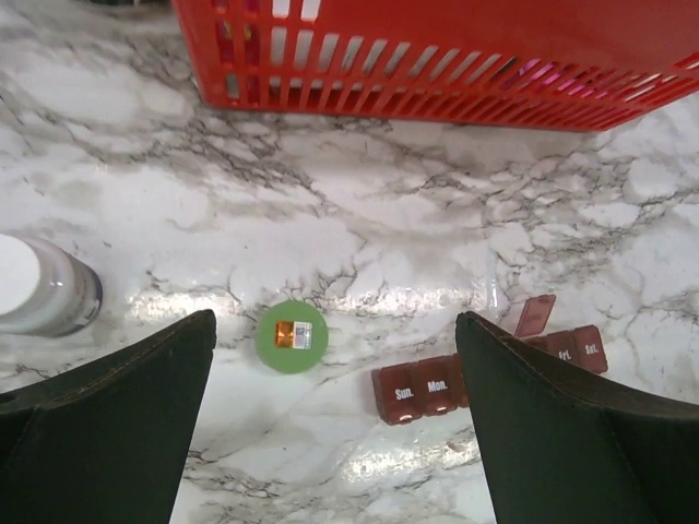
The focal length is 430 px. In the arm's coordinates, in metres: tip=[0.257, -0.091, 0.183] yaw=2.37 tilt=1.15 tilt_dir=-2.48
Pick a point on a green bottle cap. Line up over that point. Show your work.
Green bottle cap: at (292, 330)
Where the gripper would land: (280, 349)
Offset right in the picture ~ 0.008 m
Offset up in the picture ~ 0.013 m
Picture right, in the arm's axes = (cos(yaw), sin(yaw)) = (cos(2.37), sin(2.37)) = (-0.717, 0.697)
Picture up, in the arm's axes = (-sin(yaw), cos(yaw)) = (-0.697, -0.717)
Move = offset right * picture right + offset up * picture up = 0.008 * (-0.717, 0.697) + 0.013 * (-0.697, -0.717) = (-0.015, -0.004) m
Target = tip + move = (0.257, -0.091) + (-0.015, -0.004) = (0.242, -0.095) m
Length of the move = sqrt((-0.015)**2 + (-0.004)**2) = 0.016 m
Already lined up (within 0.02 m)? 0.016 < 0.02, so yes
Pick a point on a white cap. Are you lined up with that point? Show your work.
White cap: at (20, 266)
Where the gripper would land: (280, 349)
Offset right in the picture ~ -0.128 m
Offset up in the picture ~ 0.030 m
Picture right, in the arm's axes = (cos(yaw), sin(yaw)) = (cos(2.37), sin(2.37)) = (-0.717, 0.697)
Picture up, in the arm's axes = (-sin(yaw), cos(yaw)) = (-0.697, -0.717)
Move = offset right * picture right + offset up * picture up = -0.128 * (-0.717, 0.697) + 0.030 * (-0.697, -0.717) = (0.071, -0.111) m
Target = tip + move = (0.257, -0.091) + (0.071, -0.111) = (0.328, -0.202) m
Length of the move = sqrt(0.071**2 + (-0.111)**2) = 0.132 m
Lined up (within 0.02 m)? 0.132 >= 0.02, so no
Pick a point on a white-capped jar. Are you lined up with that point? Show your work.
White-capped jar: at (49, 289)
Where the gripper would land: (280, 349)
Offset right in the picture ~ -0.120 m
Offset up in the picture ~ 0.023 m
Picture right, in the arm's axes = (cos(yaw), sin(yaw)) = (cos(2.37), sin(2.37)) = (-0.717, 0.697)
Picture up, in the arm's axes = (-sin(yaw), cos(yaw)) = (-0.697, -0.717)
Move = offset right * picture right + offset up * picture up = -0.120 * (-0.717, 0.697) + 0.023 * (-0.697, -0.717) = (0.070, -0.100) m
Target = tip + move = (0.257, -0.091) + (0.070, -0.100) = (0.327, -0.191) m
Length of the move = sqrt(0.070**2 + (-0.100)**2) = 0.122 m
Lined up (within 0.02 m)? 0.122 >= 0.02, so no
